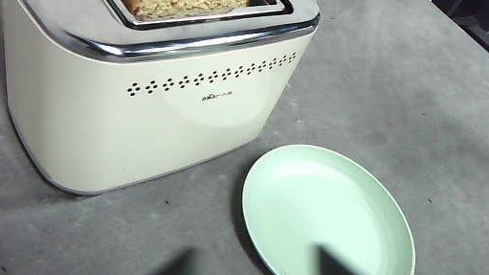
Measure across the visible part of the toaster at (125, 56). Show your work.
Real span ≈ 25.6 cm
Endpoints: (6, 60), (303, 52)
Span in the image = √((303 − 6)² + (60 − 52)²) = 297 px
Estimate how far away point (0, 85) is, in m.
0.452
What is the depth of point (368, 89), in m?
0.705
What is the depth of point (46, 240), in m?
0.367
